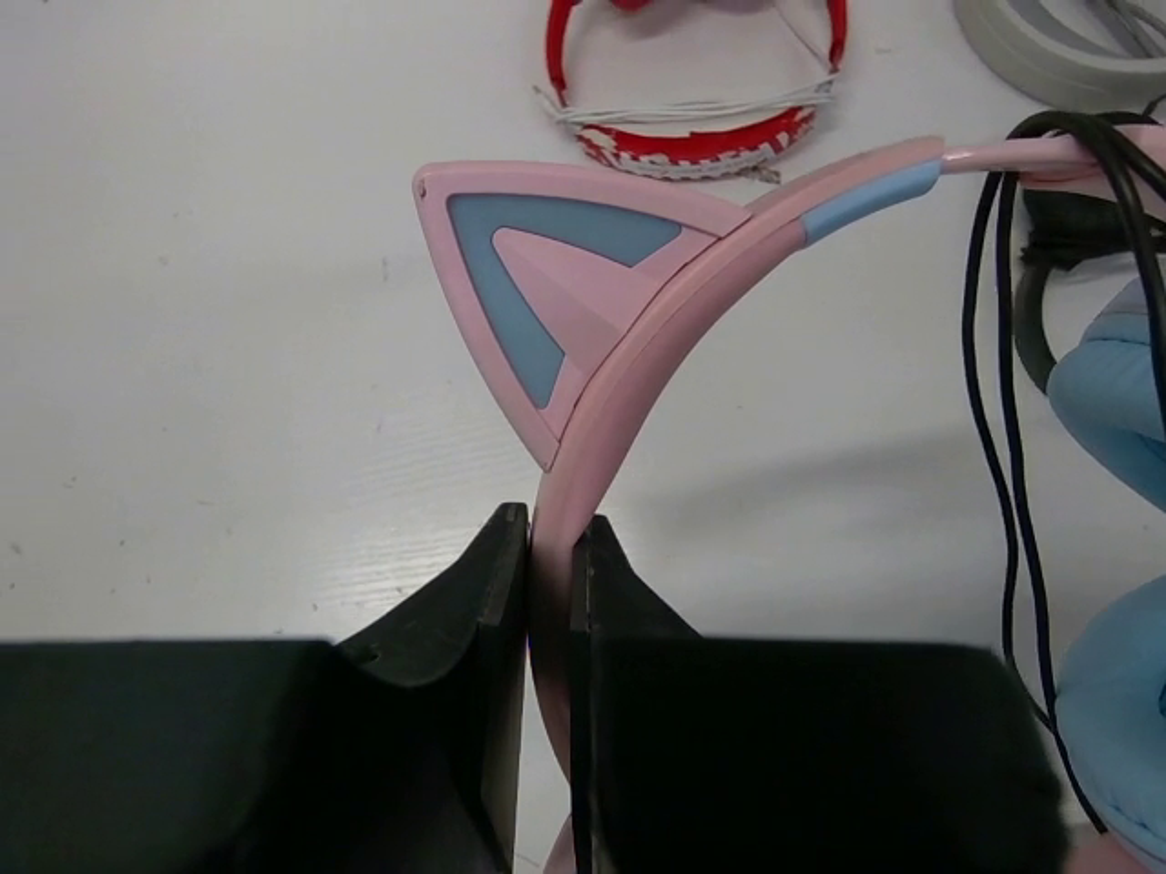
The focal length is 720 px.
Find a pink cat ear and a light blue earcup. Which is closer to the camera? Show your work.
Pink cat ear: pixel (552, 255), depth ≈ 11.2 cm
Light blue earcup: pixel (1112, 691), depth ≈ 15.9 cm
Compare the depths: 11.2 < 15.9
Answer: pink cat ear
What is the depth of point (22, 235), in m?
0.482
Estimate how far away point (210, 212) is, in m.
0.471
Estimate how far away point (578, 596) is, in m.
0.096
